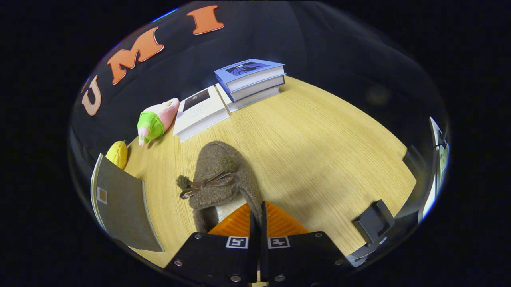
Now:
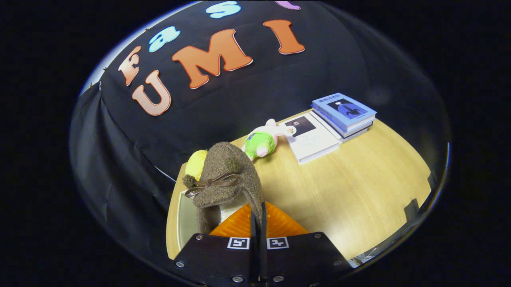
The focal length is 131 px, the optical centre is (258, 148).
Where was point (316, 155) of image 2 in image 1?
[197, 128]
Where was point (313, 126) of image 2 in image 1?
[208, 96]
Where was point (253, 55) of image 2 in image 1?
[165, 42]
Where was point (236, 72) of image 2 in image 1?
[148, 61]
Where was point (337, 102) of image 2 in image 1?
[240, 65]
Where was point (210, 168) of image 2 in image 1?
moved
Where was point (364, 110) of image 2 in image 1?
[266, 65]
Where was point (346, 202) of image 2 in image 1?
hidden
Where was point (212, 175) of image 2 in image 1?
moved
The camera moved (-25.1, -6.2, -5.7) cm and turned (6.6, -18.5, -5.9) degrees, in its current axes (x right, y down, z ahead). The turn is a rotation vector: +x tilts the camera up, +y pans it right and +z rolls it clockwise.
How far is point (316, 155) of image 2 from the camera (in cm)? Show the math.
Match in image 1: (197, 128)
Lens distortion: too large to triangulate
Estimated depth ≈ 42.4 cm
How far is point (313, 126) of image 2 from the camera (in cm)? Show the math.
Match in image 1: (208, 96)
Lens distortion: too large to triangulate
Estimated depth ≈ 51.4 cm
